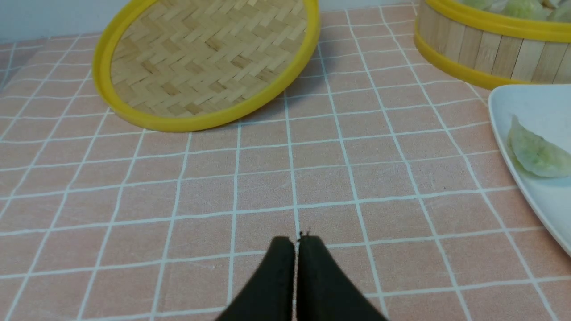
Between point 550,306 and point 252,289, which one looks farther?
point 550,306

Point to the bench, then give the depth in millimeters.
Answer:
(250, 187), 330 millimeters

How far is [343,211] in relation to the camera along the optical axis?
1.004ft

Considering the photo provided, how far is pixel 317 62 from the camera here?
47.5 centimetres

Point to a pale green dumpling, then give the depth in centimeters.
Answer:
(535,152), 30.1 centimeters

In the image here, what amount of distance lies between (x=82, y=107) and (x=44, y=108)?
4.2 cm

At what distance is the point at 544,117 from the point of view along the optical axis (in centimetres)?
36.3

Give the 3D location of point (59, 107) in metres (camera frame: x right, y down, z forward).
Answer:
(-0.244, -0.062, 0.436)

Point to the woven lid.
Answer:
[204, 62]

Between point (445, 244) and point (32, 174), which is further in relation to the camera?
point (32, 174)

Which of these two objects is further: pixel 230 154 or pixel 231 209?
pixel 230 154

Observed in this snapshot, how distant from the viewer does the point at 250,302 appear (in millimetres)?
80

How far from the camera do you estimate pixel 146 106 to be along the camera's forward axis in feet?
1.345

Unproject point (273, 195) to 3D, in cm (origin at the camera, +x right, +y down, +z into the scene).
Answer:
(-1.1, 2.4, 32.2)

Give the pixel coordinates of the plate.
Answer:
[539,195]

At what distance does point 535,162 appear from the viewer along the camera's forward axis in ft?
0.986

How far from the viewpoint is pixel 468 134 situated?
363 millimetres

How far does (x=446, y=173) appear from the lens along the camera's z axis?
33.0cm

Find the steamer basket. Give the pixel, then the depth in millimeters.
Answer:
[486, 49], 391 millimeters

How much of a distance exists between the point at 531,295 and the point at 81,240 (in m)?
0.308

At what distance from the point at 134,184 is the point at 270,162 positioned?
116mm

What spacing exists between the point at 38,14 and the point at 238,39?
30.4 centimetres
